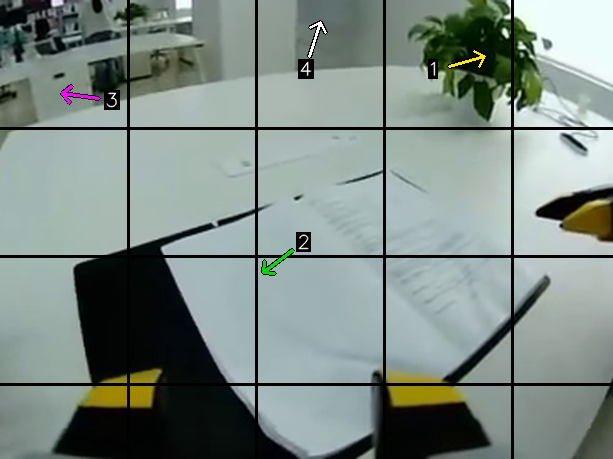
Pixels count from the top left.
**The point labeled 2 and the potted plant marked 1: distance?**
Roughly 0.81 m.

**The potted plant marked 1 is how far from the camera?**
Roughly 0.77 m.

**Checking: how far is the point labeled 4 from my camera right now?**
Roughly 3.21 m.

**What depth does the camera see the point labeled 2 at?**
Roughly 0.38 m.

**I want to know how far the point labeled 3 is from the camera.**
Roughly 1.72 m.

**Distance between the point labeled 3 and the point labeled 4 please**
Roughly 2.57 m.

